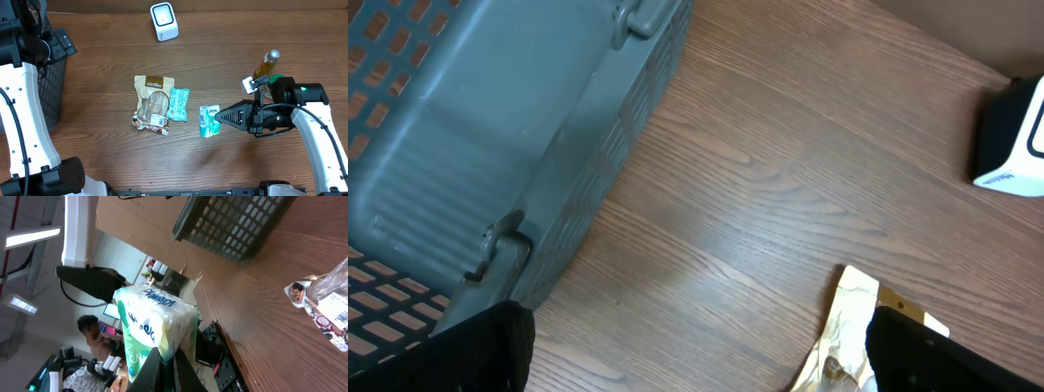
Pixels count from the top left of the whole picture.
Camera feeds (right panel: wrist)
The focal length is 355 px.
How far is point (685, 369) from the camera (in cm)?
39.4
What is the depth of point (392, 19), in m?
0.325
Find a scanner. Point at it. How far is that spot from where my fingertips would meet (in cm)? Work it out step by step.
Where the fingertips would meet: pixel (694, 322), depth ≈ 9.5 cm
Scanner: pixel (1016, 141), depth ≈ 37.0 cm
Ahead = object depth - fingertip depth = 37.0 - 9.5 = 27.5 cm
Right of the fingertips ≈ 33.9 cm
Down from the fingertips ≈ -9.2 cm
Total distance = sqrt(ahead^2 + right^2 + down^2) = sqrt(27.5^2 + 33.9^2 + (-9.2)^2) = 44.6 cm
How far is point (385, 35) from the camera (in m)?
0.324
